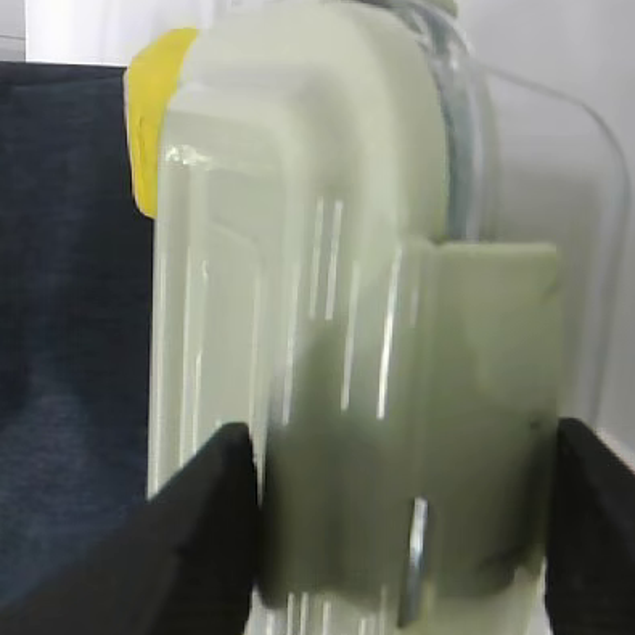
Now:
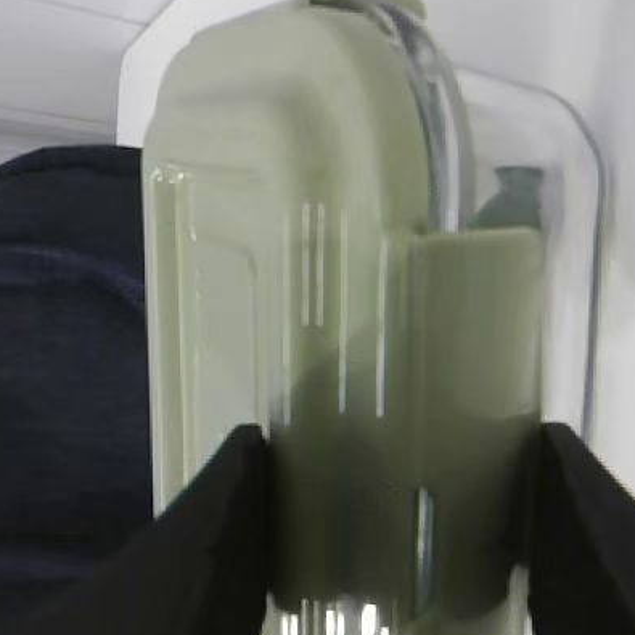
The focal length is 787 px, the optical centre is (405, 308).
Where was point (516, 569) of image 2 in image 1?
on the gripper
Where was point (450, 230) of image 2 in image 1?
moved
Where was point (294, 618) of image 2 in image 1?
moved
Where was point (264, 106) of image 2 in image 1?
moved
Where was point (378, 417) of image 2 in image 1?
moved
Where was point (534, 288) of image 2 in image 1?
moved
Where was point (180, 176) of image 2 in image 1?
moved
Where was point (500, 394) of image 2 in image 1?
moved
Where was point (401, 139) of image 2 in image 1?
moved
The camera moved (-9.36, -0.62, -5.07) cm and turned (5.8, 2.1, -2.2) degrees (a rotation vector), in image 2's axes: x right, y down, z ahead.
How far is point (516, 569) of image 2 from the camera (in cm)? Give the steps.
In image 1: it moves with the camera, so can't triangulate
Estimated depth ~ 10.8 cm
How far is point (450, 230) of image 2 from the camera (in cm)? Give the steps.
In image 1: it moved, so can't triangulate
Estimated depth ~ 9.4 cm
